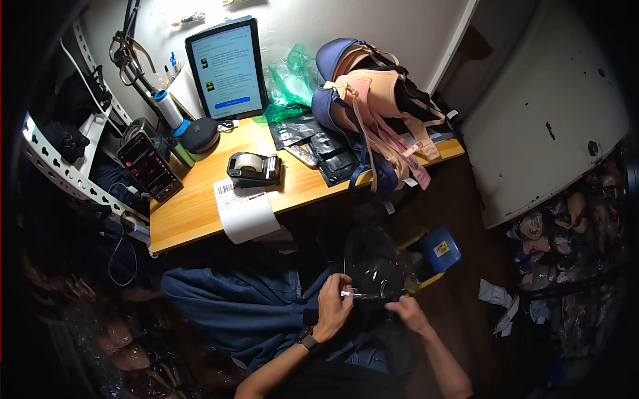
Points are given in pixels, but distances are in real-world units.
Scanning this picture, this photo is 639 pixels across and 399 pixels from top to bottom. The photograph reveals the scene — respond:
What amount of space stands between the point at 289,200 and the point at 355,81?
0.817 ft

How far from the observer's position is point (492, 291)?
0.93 metres

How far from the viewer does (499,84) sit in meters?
0.91

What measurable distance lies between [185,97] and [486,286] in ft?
5.63

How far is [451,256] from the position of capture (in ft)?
1.95

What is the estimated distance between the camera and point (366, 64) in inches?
15.74

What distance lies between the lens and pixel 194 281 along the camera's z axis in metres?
0.34

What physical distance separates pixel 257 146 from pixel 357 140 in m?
0.22

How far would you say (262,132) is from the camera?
0.46 m

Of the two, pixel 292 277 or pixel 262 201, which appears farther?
pixel 292 277

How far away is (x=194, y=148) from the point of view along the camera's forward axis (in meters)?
0.38

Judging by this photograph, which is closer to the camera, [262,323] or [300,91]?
[262,323]

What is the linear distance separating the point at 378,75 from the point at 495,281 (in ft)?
4.72

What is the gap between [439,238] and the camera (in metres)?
0.62

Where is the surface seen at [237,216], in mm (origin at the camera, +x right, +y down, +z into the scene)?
(-162, 26, 342)

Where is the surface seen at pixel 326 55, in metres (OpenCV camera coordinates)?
(-0.002, -0.330, 0.373)

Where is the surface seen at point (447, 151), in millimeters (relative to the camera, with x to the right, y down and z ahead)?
(303, -128, 441)

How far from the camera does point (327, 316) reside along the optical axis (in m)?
0.33

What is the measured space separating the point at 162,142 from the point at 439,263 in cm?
86.2

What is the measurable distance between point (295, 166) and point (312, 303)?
1.022 feet

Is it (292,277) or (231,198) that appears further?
(292,277)
